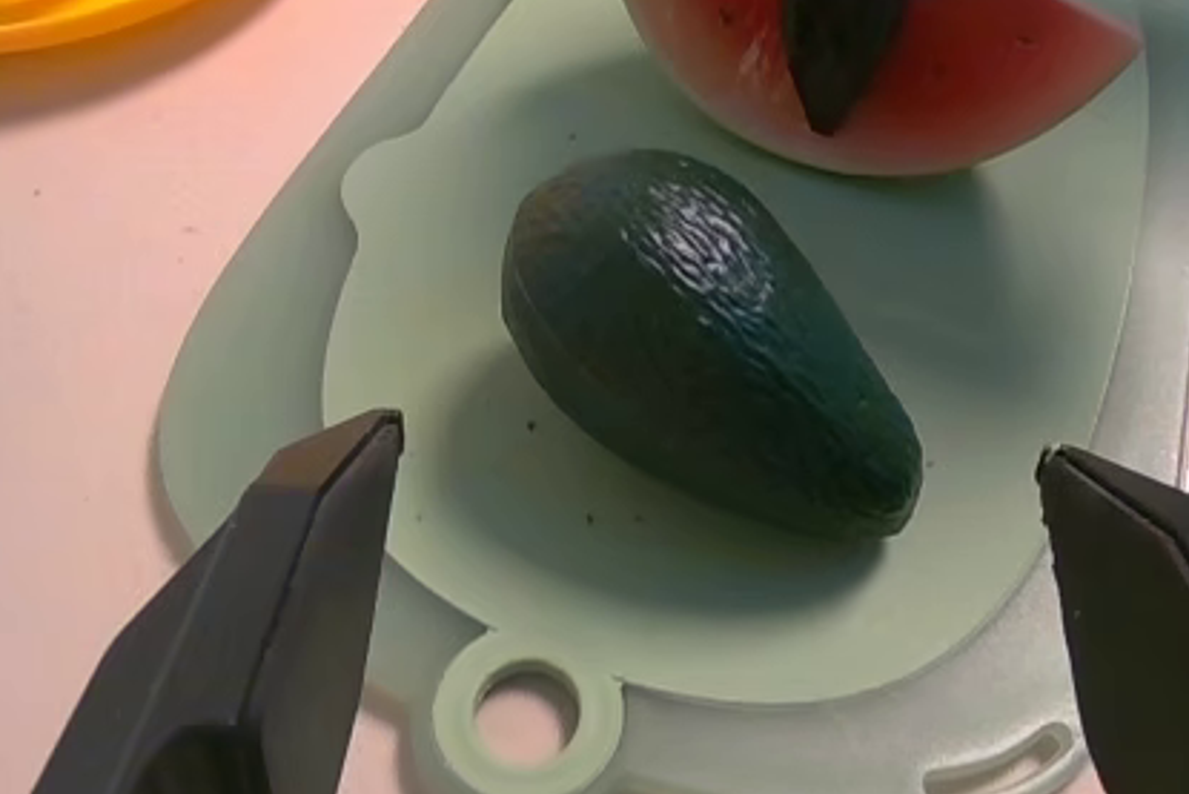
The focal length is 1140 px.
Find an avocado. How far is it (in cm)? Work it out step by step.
Position in the image: (668, 316)
Edge pixels: (556, 175), (846, 538)
Apparent span = sqrt((846 - 556)^2 + (538 - 175)^2) = 465 px
Actual span: about 7.9 cm
Distance = focal length * actual span / apparent span = 1140 * 7.9 / 465 = 19.4 cm
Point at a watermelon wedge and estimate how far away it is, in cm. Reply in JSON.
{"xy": [992, 58], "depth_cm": 22.9}
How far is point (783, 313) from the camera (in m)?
0.18
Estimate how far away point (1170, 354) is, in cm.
23.6
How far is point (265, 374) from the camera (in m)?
0.23
